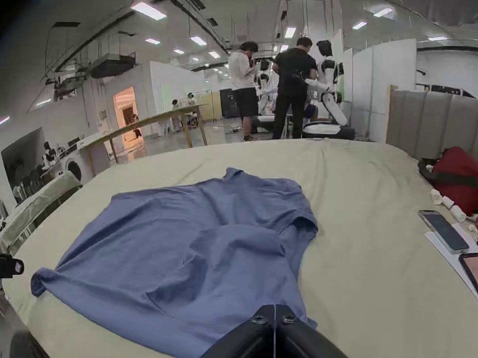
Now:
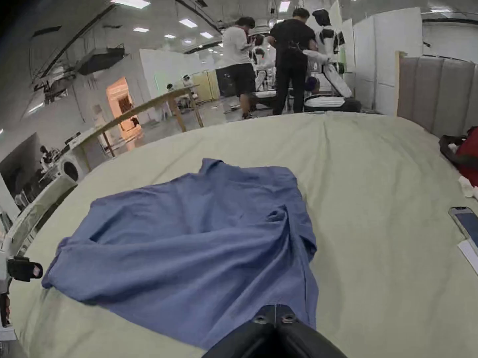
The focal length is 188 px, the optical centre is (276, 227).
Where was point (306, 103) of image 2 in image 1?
[304, 129]
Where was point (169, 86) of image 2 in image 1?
[174, 102]
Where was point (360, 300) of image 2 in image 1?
[349, 262]
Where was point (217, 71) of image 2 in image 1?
[221, 92]
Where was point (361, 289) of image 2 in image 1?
[350, 256]
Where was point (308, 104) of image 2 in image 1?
[307, 131]
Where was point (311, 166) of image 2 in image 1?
[311, 180]
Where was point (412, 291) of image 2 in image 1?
[387, 259]
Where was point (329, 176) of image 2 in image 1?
[326, 188]
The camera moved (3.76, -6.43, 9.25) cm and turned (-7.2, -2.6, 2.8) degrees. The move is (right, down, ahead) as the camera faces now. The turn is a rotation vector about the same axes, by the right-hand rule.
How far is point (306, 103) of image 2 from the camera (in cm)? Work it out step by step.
Same point in image 1: (304, 129)
Lens distortion: too large to triangulate
Depth by eye ≈ 196.7 cm
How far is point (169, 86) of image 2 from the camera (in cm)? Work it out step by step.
Same point in image 1: (174, 102)
Lens distortion: too large to triangulate
Depth by eye ≈ 426.6 cm
